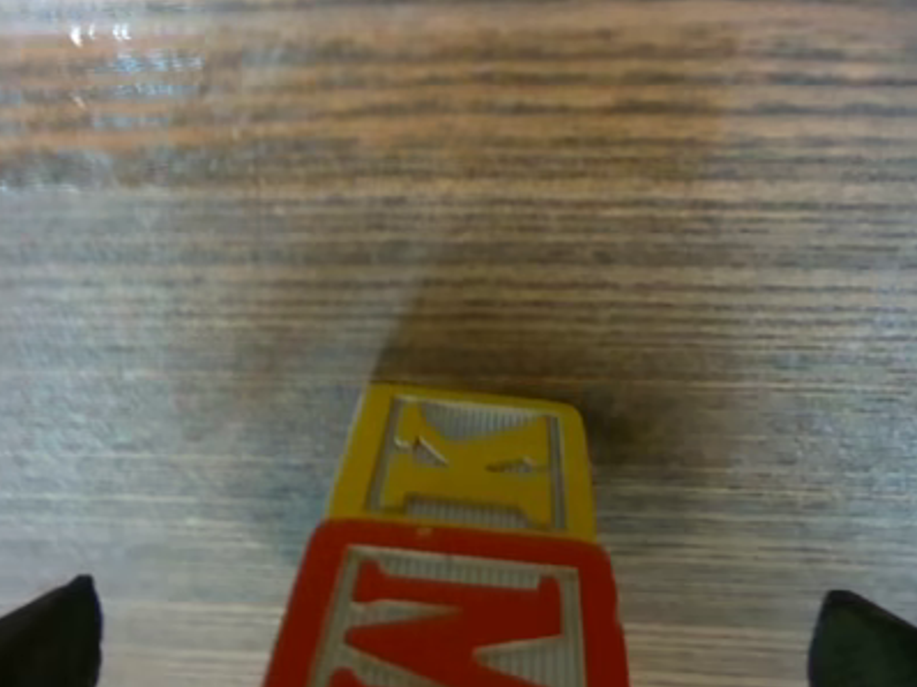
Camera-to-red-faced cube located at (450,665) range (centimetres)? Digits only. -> 6.3
